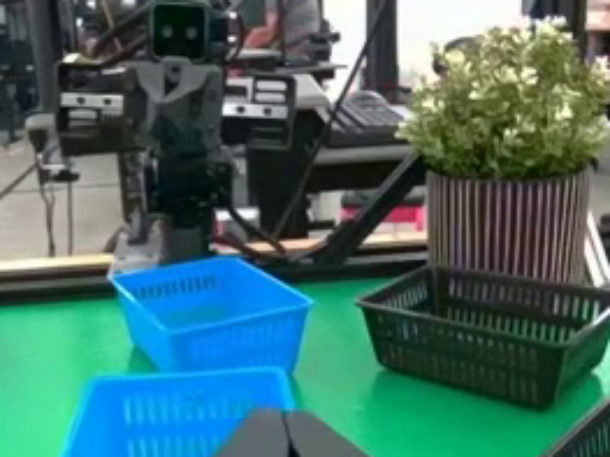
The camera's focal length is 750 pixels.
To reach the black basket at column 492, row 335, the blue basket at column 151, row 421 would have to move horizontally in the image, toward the right.
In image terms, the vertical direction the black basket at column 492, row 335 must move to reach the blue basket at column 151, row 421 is down.
